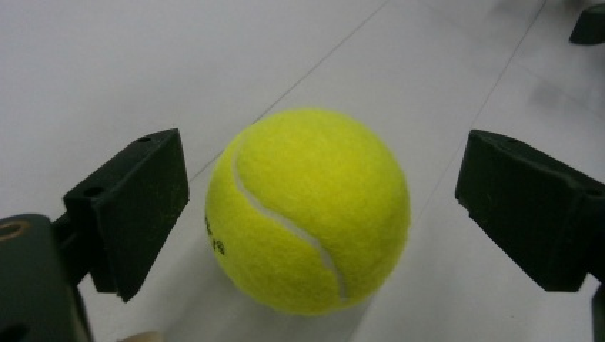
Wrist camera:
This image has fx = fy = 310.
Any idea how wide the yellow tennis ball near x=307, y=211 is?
Around 5.8 centimeters
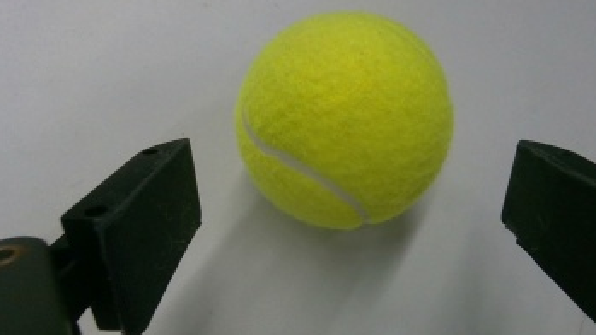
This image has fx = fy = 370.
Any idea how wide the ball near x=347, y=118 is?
Around 6.1 centimeters
